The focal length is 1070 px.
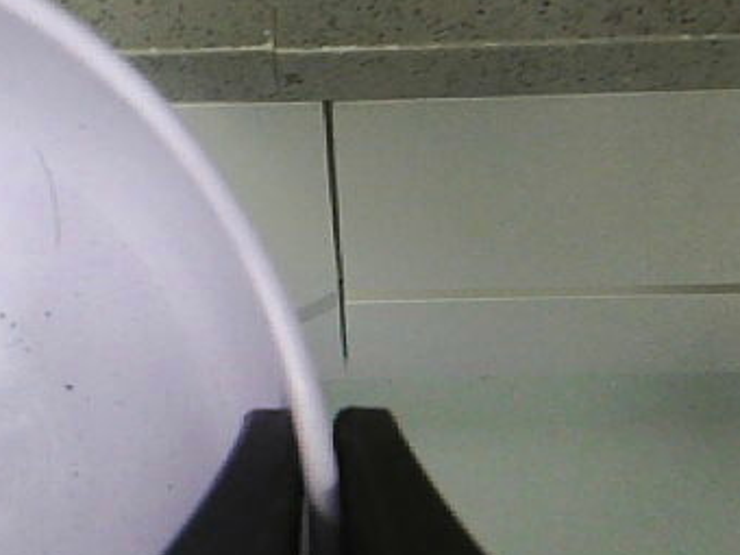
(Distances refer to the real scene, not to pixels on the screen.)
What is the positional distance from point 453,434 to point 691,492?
0.25 m

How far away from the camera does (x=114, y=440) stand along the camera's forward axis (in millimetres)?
150

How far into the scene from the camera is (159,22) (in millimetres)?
373

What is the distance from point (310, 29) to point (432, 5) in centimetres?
4.3

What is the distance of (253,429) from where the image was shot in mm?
109

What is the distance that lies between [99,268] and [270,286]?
39 millimetres

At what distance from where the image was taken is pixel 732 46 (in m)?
0.37

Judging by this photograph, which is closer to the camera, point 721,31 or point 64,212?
point 64,212

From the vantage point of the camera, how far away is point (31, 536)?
0.15 meters

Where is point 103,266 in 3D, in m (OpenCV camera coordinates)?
(-0.036, -0.001, 0.146)

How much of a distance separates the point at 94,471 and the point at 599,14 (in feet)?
0.91

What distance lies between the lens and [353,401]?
1.19 metres

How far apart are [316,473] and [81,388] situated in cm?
5.6

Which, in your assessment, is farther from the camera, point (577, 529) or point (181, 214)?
point (577, 529)

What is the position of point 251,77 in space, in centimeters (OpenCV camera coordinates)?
(-4.3, -7.3, 38.7)

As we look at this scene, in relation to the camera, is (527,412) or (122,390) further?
(527,412)

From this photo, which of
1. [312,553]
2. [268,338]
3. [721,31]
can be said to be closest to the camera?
[312,553]

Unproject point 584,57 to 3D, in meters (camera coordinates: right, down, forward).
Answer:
(0.074, -0.077, 0.377)

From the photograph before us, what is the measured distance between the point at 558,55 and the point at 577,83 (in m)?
0.02

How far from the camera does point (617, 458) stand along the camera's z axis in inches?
46.02

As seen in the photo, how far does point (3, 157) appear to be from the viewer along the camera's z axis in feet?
0.47

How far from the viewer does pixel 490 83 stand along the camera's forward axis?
0.40 m

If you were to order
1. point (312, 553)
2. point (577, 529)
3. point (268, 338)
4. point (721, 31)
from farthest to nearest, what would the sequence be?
1. point (577, 529)
2. point (721, 31)
3. point (268, 338)
4. point (312, 553)
